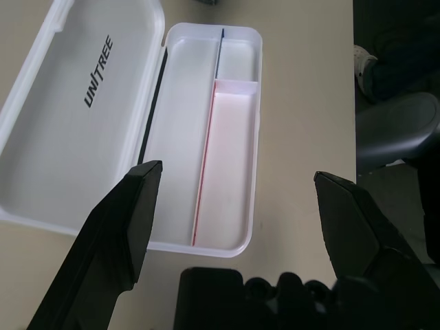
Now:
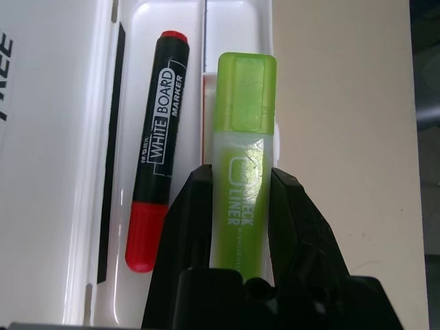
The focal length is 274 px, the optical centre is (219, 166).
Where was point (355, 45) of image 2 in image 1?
[315, 75]
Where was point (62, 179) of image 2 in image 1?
[120, 125]
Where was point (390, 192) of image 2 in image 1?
[331, 164]
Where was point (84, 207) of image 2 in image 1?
[128, 148]
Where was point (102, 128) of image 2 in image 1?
[146, 104]
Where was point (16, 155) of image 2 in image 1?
[102, 100]
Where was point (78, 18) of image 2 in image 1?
[143, 39]
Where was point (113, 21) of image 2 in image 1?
[162, 45]
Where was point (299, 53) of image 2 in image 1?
[278, 76]
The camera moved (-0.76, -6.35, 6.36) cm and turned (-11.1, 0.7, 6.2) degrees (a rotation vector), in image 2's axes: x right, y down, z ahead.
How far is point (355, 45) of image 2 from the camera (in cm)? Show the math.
In image 1: (315, 75)
Lens distortion: small
Without the rotation = (315, 75) rotated by (11.1, -0.7, -6.2) degrees = (306, 1)
Shift in x = 306 − 355 = -49 px
Pixels from centre = 306 − 219 = 87 px
Depth = (focal length × move right − pixels from centre × move ahead) / shift = (274 × (-0.76) − 87 × 6.36) / (-49) = (-208.24 − 553.32) / (-49) = -761.56 / (-49) = 15.5 cm
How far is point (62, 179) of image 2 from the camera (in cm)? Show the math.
In image 1: (120, 125)
Lens distortion: small
Without the rotation = (120, 125) rotated by (11.1, -0.7, -6.2) degrees = (105, 80)
Shift in y = 80 − 179 = -99 px
Pixels from centre = 80 − 166 = -86 px
Depth = (focal length × move down − pixels from centre × move ahead) / shift = (274 × (-6.35) − (-86) × 6.36) / (-99) = (-1739.9 − (-546.96)) / (-99) = -1192.94 / (-99) = 12.0 cm
